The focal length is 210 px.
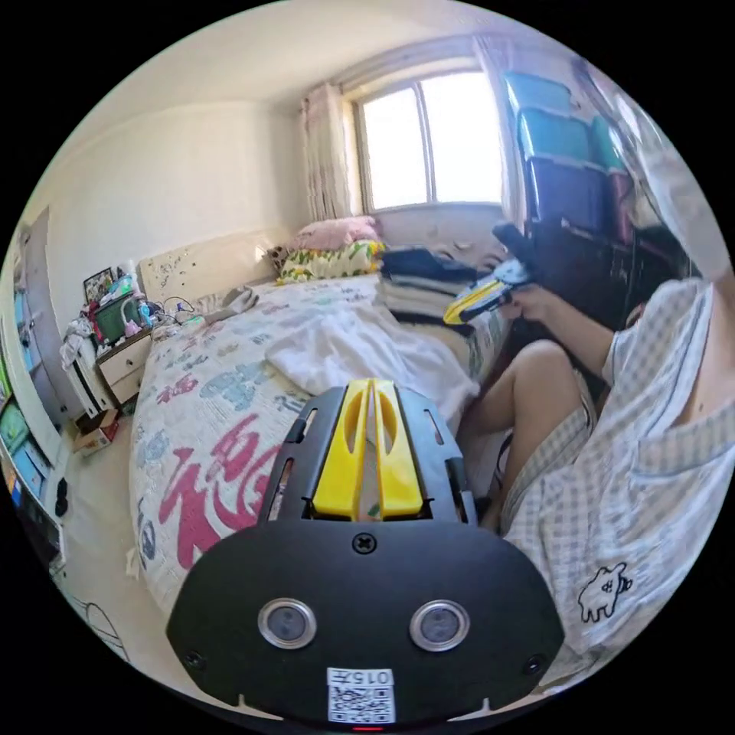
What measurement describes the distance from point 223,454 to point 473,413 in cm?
69.8

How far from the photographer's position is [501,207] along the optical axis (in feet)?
3.996

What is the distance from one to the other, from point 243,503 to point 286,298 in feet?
3.919

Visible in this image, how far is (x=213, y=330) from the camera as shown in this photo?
2.667 feet

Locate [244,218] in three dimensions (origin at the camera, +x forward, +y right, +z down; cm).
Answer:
(193.0, -155.3, -189.7)

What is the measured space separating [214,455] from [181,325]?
1.536 m

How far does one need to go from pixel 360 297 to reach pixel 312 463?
0.962 m

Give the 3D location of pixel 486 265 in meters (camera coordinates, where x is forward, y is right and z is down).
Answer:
(1.297, 0.827, -0.781)

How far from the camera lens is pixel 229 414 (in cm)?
33.3

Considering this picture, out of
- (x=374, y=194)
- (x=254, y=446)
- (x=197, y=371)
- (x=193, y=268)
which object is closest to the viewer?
(x=254, y=446)

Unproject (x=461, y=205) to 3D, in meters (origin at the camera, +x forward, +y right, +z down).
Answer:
(1.472, 0.807, -1.513)

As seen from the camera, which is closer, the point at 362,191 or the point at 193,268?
the point at 193,268

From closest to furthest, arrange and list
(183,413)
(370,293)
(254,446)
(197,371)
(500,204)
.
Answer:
1. (254,446)
2. (183,413)
3. (197,371)
4. (370,293)
5. (500,204)

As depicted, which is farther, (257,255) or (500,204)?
(257,255)

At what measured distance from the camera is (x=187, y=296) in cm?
172.6

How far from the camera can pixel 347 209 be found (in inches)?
81.75

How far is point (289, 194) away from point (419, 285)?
2969 mm

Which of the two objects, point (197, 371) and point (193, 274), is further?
point (193, 274)

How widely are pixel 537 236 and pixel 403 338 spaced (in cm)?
105.6

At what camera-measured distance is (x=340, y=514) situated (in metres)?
0.060

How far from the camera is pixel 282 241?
241.2 cm

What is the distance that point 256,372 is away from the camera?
0.462m

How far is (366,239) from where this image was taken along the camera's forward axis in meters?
1.799
